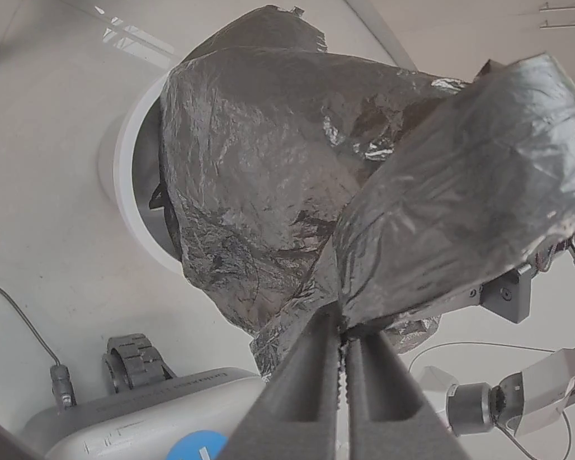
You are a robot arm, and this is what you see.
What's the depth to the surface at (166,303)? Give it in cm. 52.7 centimeters
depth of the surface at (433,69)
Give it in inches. 35.8 inches
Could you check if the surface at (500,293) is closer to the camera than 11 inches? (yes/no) yes
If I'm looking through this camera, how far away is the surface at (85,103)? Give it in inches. 14.4 inches
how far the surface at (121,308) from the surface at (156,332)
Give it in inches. 3.1 inches
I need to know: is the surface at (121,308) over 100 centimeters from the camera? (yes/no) no
